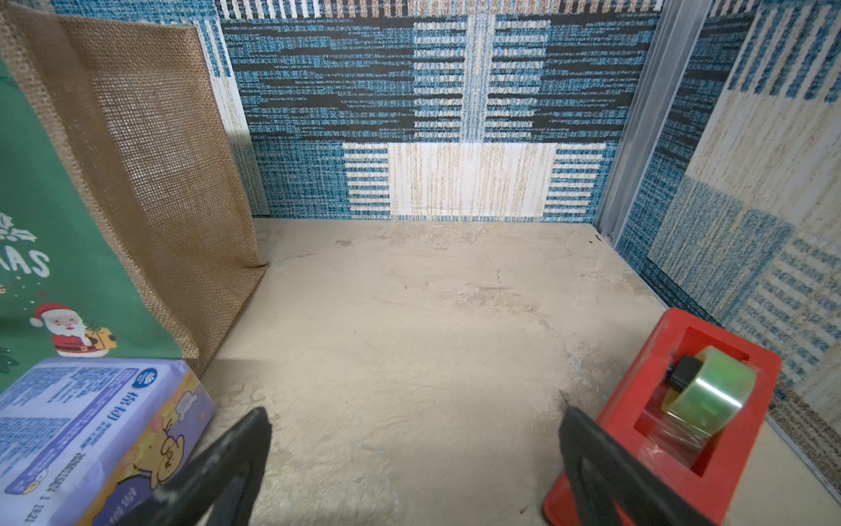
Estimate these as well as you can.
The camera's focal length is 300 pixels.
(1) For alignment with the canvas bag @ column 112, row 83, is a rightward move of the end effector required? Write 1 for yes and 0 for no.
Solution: 0
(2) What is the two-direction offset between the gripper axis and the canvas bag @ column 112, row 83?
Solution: left by 8.9 inches; up by 3.9 inches
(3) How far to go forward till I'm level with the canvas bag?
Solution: 7.3 inches
